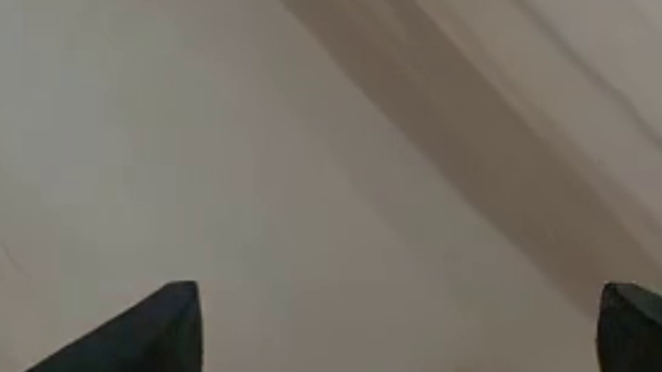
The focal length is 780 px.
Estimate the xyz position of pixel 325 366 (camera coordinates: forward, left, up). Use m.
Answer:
(0.196, 0.001, -0.045)

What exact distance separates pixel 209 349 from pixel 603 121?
11.9 centimetres

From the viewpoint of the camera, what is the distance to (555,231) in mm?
204

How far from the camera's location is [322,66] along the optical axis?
20.9 cm

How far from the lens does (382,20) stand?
21.1cm

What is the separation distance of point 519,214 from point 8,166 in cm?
13.3

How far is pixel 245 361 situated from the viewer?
19.5cm

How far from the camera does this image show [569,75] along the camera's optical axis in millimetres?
211

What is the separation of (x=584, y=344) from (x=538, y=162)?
48 mm

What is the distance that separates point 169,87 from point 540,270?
108mm

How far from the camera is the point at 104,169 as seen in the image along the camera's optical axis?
0.662 feet

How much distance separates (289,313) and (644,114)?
0.109m

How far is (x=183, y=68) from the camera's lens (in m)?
0.207

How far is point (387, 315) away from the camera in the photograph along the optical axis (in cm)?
19.9

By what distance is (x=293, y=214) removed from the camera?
202 mm

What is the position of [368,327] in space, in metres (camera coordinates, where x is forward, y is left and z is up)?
(0.198, -0.009, -0.036)

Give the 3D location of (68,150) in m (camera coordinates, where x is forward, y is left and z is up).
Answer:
(0.202, 0.068, 0.009)
